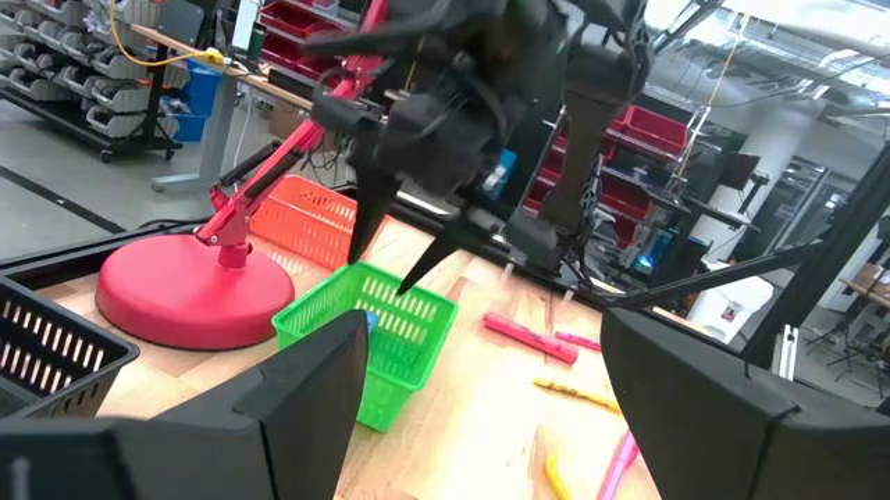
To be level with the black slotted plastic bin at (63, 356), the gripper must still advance 11.7 cm.
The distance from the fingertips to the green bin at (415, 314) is 33.5 cm.
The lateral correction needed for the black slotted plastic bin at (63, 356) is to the left.
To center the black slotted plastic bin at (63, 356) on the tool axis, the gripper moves 22.6 cm to the left and 8.3 cm down.
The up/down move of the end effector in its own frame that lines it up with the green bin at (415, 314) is 15.0 cm down.
